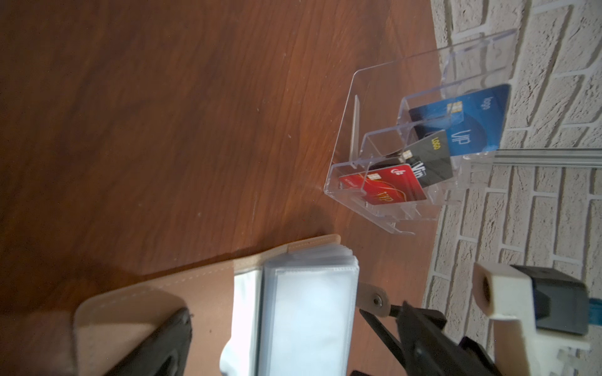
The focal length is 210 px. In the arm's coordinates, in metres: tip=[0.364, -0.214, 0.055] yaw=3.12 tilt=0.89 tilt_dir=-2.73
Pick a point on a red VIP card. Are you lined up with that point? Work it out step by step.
Red VIP card: pixel (392, 184)
Spot straight below the gripper: (245, 281)
Error right in the image ≈ 0.115 m
Error up in the image ≈ 0.045 m
Image right, in the arm's axes = (cos(yaw), sin(yaw)) = (cos(3.12), sin(3.12)) = (-1.000, 0.022)
Image up, in the arm's axes = (-sin(yaw), cos(yaw)) = (-0.022, -1.000)
Move = error right × image right + error up × image up = 0.115 × (-1.000, 0.022) + 0.045 × (-0.022, -1.000) = (-0.116, -0.042) m
New position = tip + move = (0.364, -0.214) + (-0.116, -0.042) = (0.248, -0.256) m
Distance to move = √((-0.116)² + (-0.042)²) = 0.123 m
Lined up (within 0.02 m)? 0.123 ≥ 0.02, so no
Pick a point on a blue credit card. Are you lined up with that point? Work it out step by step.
Blue credit card: pixel (473, 126)
Spot straight below the gripper: (245, 281)
Error right in the image ≈ 0.137 m
Error up in the image ≈ 0.087 m
Image right, in the arm's axes = (cos(yaw), sin(yaw)) = (cos(3.12), sin(3.12)) = (-1.000, 0.022)
Image up, in the arm's axes = (-sin(yaw), cos(yaw)) = (-0.022, -1.000)
Move = error right × image right + error up × image up = 0.137 × (-1.000, 0.022) + 0.087 × (-0.022, -1.000) = (-0.139, -0.084) m
New position = tip + move = (0.364, -0.214) + (-0.139, -0.084) = (0.225, -0.298) m
Distance to move = √((-0.139)² + (-0.084)²) = 0.162 m
Lined up (within 0.02 m)? 0.162 ≥ 0.02, so no
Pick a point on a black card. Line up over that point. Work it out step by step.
Black card: pixel (425, 154)
Spot straight below the gripper: (245, 281)
Error right in the image ≈ 0.113 m
Error up in the image ≈ 0.067 m
Image right, in the arm's axes = (cos(yaw), sin(yaw)) = (cos(3.12), sin(3.12)) = (-1.000, 0.022)
Image up, in the arm's axes = (-sin(yaw), cos(yaw)) = (-0.022, -1.000)
Move = error right × image right + error up × image up = 0.113 × (-1.000, 0.022) + 0.067 × (-0.022, -1.000) = (-0.114, -0.065) m
New position = tip + move = (0.364, -0.214) + (-0.114, -0.065) = (0.250, -0.279) m
Distance to move = √((-0.114)² + (-0.065)²) = 0.131 m
Lined up to begin with (within 0.02 m)? 0.131 ≥ 0.02, so no
